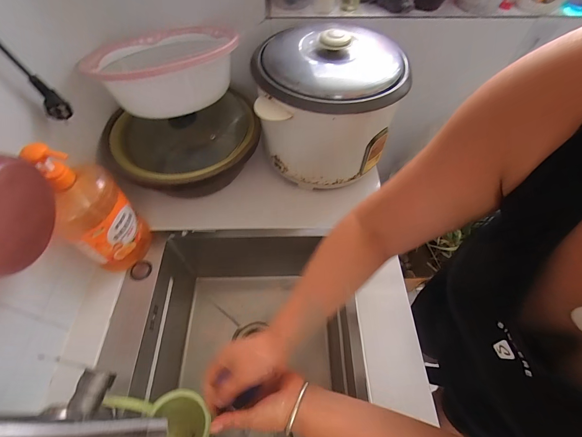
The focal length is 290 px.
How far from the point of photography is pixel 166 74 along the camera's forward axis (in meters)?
0.45

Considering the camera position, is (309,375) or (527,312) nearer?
(527,312)

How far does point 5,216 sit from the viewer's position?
0.31 meters

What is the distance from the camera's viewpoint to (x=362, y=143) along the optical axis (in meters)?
0.56

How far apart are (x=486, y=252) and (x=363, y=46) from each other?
1.507 ft

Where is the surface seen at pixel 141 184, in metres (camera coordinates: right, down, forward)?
(-0.282, -0.064, 0.547)

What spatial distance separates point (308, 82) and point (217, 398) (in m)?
0.50

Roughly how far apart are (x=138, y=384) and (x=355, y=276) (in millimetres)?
396

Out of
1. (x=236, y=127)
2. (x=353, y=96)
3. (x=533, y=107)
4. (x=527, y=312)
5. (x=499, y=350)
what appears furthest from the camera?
(x=236, y=127)

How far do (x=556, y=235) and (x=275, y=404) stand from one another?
1.314 ft

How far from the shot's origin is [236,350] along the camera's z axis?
1.292 feet

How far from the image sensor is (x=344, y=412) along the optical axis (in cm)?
35.5

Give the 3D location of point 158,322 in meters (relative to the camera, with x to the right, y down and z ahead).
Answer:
(-0.250, 0.197, 0.548)

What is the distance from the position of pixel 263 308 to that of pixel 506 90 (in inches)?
25.62

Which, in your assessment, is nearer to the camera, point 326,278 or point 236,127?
point 326,278

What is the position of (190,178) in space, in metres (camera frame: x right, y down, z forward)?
(-0.188, -0.074, 0.539)

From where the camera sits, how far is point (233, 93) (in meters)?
0.67

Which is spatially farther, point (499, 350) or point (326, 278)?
point (326, 278)

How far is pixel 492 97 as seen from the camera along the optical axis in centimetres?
23.8

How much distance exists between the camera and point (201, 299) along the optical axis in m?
0.73

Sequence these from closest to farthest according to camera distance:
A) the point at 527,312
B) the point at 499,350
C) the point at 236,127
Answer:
1. the point at 527,312
2. the point at 499,350
3. the point at 236,127

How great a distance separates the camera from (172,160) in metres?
0.68

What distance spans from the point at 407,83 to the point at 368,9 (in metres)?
0.29
